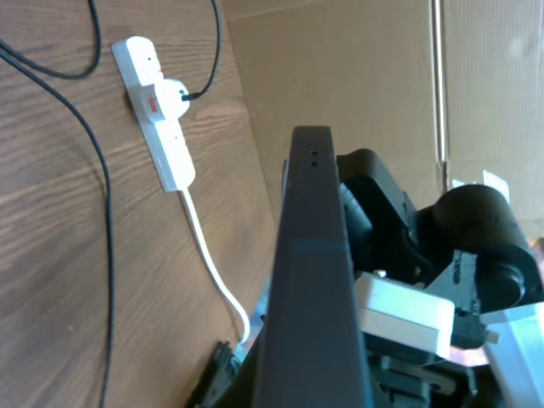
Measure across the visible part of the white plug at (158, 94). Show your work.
True span ≈ 20.3 cm
Edge pixels: (137, 36), (191, 181)
Span in the image = √((191 - 137)² + (181 - 36)²) = 155 px
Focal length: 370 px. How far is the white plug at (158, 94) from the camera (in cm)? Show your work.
Distance from the camera = focal length × true span / span in the image = 370 × 20.3 / 155 = 48.5 cm
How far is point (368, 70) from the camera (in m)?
0.788
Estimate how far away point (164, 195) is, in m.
0.527
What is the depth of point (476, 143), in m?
0.819
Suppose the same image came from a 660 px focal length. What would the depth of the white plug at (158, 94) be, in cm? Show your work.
Distance from the camera = focal length × true span / span in the image = 660 × 20.3 / 155 = 86.4 cm
